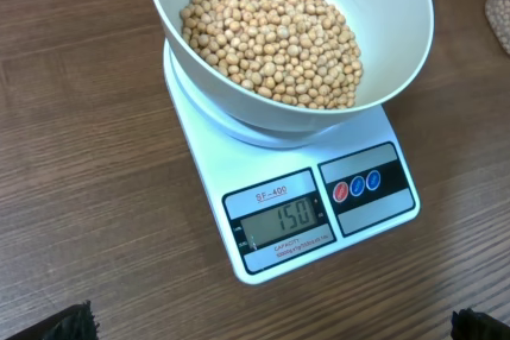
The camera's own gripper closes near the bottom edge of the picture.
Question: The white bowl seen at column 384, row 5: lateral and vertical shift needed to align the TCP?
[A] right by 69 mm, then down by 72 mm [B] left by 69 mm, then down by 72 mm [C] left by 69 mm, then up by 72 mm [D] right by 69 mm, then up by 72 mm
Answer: [D]

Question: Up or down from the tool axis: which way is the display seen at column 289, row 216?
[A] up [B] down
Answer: [B]

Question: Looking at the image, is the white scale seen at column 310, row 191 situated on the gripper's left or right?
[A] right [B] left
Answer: [A]

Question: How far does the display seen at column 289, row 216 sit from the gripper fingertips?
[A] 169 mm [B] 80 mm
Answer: [A]

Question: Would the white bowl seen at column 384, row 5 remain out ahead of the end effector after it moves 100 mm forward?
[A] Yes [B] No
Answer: [A]

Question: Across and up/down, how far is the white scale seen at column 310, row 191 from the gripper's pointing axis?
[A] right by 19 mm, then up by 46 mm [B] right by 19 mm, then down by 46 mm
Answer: [B]

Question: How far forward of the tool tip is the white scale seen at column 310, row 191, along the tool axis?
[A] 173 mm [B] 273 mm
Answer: [A]

